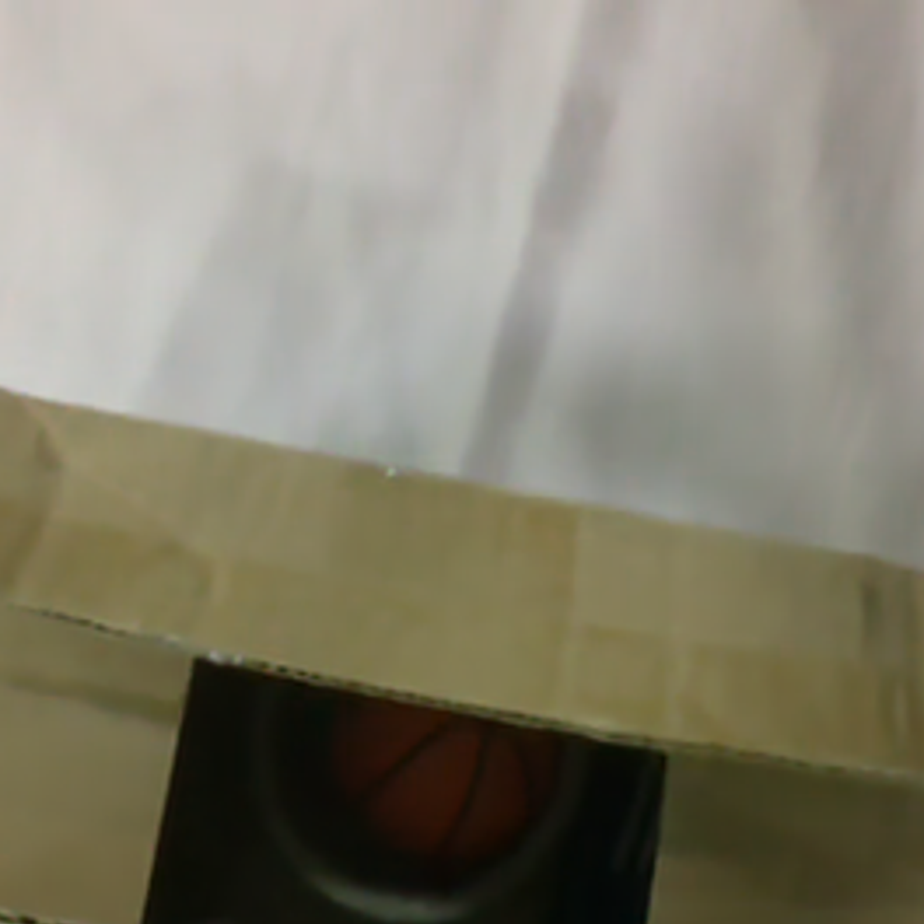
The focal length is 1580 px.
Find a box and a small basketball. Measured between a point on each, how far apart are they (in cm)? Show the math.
Box: at (152, 565), depth: about 28.4 cm
Small basketball: at (439, 771), depth: about 37.8 cm
Difference in the image plane: about 7.2 cm
Depth difference = 37.8 - 28.4 = 9.4 cm
Distance = sqrt(difference in the image plane^2 + depth difference^2) = sqrt(7.2^2 + 9.4^2) = 11.8 cm
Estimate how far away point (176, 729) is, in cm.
30.3
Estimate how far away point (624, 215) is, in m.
0.443
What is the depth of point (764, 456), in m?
0.438
